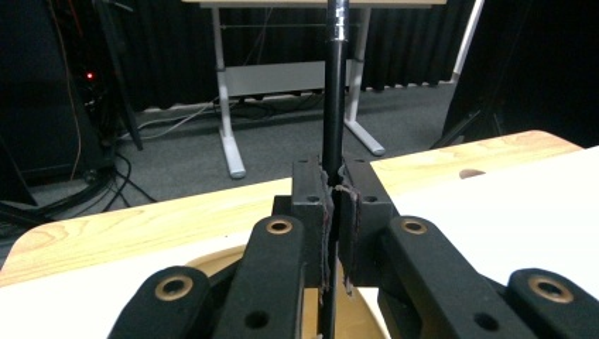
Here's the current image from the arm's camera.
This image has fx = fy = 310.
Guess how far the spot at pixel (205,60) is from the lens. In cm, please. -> It's roughly 188.7 cm from the lens.
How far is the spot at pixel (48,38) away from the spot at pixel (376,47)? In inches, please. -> Looks like 71.7 in.
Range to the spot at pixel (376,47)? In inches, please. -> 83.9 in, roughly.
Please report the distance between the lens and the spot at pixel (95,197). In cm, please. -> I'd estimate 128.7 cm.
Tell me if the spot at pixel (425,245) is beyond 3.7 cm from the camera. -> Yes
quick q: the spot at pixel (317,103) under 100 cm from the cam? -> No
